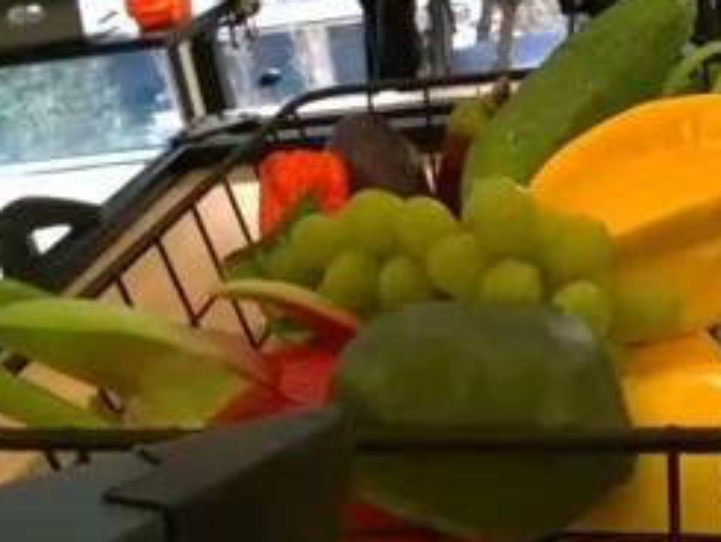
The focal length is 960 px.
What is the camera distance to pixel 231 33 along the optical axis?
7.729ft

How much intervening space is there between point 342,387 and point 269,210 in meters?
0.17

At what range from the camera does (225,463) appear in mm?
72

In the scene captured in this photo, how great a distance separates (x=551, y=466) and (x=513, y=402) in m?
0.01

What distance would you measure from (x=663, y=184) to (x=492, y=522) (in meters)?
0.14

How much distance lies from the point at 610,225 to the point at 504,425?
11.3cm

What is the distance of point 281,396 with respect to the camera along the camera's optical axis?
250 mm

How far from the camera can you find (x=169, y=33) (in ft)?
6.82

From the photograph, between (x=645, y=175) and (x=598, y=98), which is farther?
(x=598, y=98)

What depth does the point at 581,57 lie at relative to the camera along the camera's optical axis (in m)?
0.38

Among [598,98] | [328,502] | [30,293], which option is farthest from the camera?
[598,98]

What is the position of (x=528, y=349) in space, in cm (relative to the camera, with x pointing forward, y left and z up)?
(19.7, -3.5, -1.6)

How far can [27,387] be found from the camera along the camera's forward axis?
22.8cm

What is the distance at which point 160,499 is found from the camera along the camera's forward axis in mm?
62

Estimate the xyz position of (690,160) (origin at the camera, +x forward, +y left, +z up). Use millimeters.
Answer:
(293, -104, 35)

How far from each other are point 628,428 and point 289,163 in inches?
8.97

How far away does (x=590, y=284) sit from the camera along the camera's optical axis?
0.26m

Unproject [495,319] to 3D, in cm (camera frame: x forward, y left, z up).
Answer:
(20.6, -3.0, -1.1)

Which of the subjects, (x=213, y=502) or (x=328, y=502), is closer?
(x=213, y=502)

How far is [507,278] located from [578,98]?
0.415 ft

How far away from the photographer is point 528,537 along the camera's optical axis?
20.1 cm

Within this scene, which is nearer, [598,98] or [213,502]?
[213,502]

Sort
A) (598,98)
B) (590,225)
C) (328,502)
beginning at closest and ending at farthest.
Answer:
(328,502) → (590,225) → (598,98)
